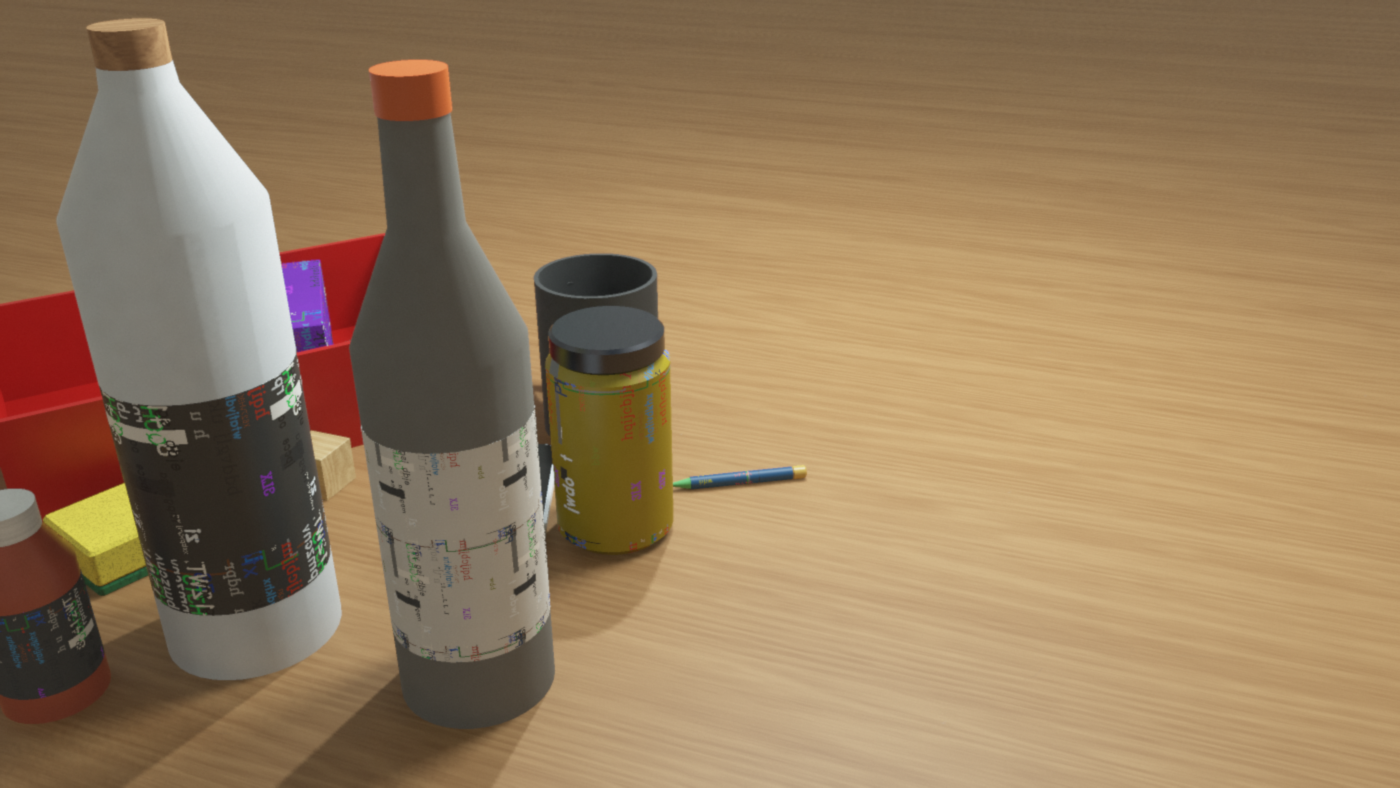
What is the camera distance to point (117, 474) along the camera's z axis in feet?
2.425

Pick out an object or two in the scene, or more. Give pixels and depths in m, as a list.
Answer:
- jar (610,428): 0.655 m
- pen (742,477): 0.763 m

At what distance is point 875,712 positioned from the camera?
58.0 cm

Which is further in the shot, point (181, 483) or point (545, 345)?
point (545, 345)

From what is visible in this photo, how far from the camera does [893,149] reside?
146.1 cm

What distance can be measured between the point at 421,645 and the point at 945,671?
0.845 ft

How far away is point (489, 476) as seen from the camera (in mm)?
517

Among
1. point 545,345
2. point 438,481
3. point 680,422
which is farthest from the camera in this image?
point 680,422

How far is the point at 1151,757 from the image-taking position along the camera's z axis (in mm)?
551

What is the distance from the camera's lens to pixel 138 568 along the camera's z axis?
679mm

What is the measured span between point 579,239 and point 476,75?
0.781 metres

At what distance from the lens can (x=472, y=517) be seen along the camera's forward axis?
0.521 meters

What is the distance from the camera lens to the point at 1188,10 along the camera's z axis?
7.586ft

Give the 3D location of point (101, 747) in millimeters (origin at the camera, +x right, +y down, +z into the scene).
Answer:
(-279, 165, 563)

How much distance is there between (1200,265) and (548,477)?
2.212 feet

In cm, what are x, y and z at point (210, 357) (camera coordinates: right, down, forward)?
(-21.5, -1.6, 53.1)

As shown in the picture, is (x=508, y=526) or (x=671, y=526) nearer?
(x=508, y=526)

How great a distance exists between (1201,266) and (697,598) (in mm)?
678
